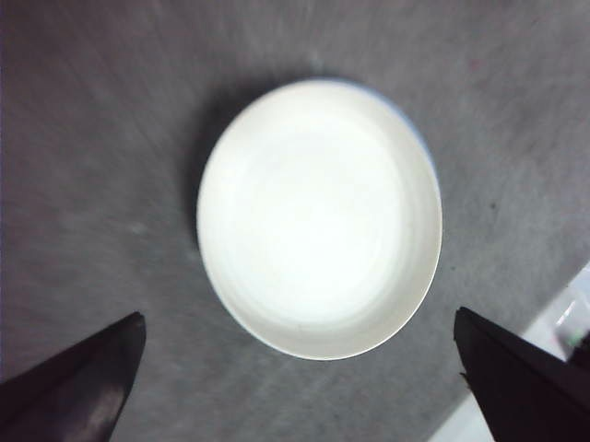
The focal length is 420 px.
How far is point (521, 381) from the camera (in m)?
0.09
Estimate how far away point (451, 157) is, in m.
0.39
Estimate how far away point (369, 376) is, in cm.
36.9
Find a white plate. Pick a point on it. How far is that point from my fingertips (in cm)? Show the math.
Where the fingertips would meet: pixel (305, 321), depth ≈ 12.3 cm
White plate: pixel (320, 215), depth ≈ 34.1 cm
Forward = object depth − fingertip depth = 34.1 − 12.3 = 21.8 cm
Right of the fingertips ≈ 1.4 cm
Down from the fingertips ≈ -3.4 cm
Distance = √(forward² + right² + down²) = √(21.8² + 1.4² + (-3.4)²) = 22.1 cm
